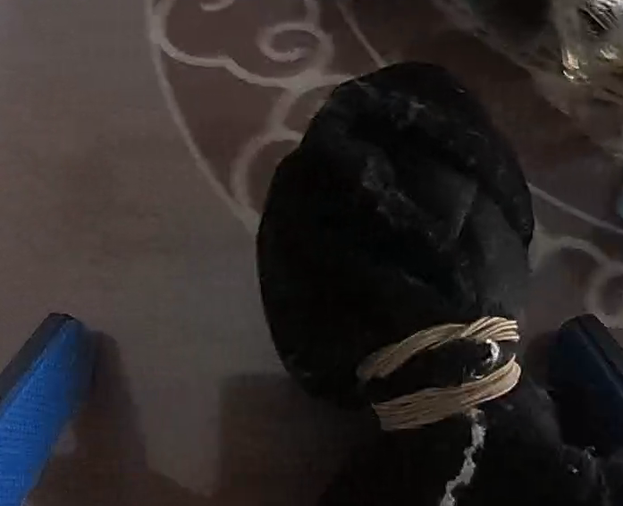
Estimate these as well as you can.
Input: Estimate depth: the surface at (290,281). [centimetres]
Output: Approximately 8.9 centimetres.
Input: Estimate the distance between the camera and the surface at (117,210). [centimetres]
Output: Approximately 11.7 centimetres.
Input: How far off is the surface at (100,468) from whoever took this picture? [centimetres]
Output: Approximately 10.0 centimetres.
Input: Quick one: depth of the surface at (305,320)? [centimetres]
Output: Approximately 8.8 centimetres.
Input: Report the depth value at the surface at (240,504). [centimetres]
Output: Approximately 9.9 centimetres.
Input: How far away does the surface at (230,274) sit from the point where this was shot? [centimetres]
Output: Approximately 11.3 centimetres.
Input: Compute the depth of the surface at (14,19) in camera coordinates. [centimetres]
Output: Approximately 13.6 centimetres.
